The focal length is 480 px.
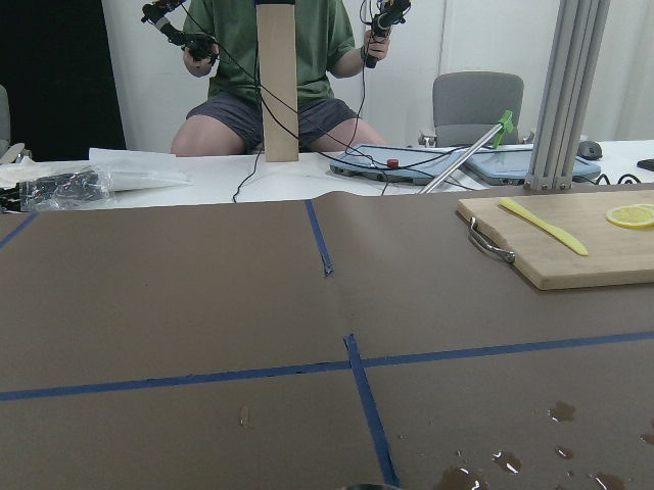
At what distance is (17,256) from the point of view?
57.4cm

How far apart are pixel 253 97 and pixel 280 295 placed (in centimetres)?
120.5

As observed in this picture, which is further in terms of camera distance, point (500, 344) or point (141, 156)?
point (141, 156)

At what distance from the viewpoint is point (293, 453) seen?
31.2 cm

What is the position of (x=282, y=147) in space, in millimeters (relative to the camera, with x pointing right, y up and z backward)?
(-123, 275, -1301)

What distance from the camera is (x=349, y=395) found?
14.17 inches

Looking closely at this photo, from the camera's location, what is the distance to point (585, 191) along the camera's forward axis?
757 millimetres

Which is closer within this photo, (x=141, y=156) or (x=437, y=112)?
(x=141, y=156)

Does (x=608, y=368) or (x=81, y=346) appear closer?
(x=608, y=368)

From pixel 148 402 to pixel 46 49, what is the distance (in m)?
2.304

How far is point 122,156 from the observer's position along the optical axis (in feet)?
3.573

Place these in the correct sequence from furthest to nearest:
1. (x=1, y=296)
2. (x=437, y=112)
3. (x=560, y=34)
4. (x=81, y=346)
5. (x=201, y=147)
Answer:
(x=437, y=112) → (x=201, y=147) → (x=560, y=34) → (x=1, y=296) → (x=81, y=346)

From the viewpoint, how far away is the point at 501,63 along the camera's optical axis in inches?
103.59

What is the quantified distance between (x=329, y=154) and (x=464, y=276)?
925 mm

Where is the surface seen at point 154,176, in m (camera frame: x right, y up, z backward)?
(-0.404, 0.168, -1.113)

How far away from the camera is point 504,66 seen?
2642 millimetres

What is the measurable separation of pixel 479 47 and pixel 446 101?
1.676 feet

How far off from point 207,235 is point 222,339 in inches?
9.20

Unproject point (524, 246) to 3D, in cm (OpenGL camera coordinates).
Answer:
(23.0, 0.1, -55.4)

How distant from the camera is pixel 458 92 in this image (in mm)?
2302

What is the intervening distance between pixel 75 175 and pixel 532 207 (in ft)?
2.918

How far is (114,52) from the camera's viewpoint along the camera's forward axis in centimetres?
224.4

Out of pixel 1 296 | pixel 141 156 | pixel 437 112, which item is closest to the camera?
pixel 1 296
